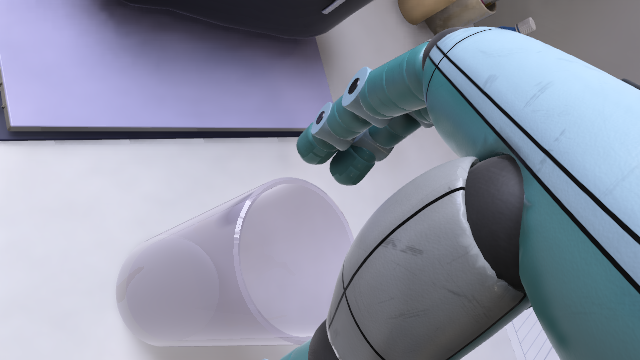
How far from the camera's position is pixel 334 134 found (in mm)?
211

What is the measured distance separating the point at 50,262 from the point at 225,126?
14.3cm

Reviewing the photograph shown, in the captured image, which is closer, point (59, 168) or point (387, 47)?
point (59, 168)

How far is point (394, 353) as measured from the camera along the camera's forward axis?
3.85 inches

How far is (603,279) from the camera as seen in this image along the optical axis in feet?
0.205

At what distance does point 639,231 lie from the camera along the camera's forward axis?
6.1 cm

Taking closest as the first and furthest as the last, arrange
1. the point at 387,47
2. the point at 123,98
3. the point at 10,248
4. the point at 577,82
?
the point at 577,82 → the point at 10,248 → the point at 123,98 → the point at 387,47

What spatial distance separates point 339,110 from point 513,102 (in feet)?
0.371

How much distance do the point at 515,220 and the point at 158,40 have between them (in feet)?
0.959

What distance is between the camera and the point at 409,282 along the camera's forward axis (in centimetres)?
9.0

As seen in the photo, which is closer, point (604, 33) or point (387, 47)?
point (387, 47)

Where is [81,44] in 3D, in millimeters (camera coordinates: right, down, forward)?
(-141, -80, 277)

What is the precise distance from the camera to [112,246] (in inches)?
10.47

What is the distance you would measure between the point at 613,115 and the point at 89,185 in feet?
0.858

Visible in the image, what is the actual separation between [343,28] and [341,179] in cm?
30.4

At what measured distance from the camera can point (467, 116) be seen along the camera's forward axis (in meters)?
0.104

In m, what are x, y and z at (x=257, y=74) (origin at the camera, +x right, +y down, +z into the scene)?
(-0.050, -0.084, 0.372)

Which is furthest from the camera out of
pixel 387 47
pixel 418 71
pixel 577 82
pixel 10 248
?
pixel 387 47

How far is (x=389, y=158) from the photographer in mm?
487

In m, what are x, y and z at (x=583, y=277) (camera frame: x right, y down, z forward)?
(0.037, 0.014, 0.065)

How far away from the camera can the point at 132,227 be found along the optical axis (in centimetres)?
27.7

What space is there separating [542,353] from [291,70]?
49.4 centimetres
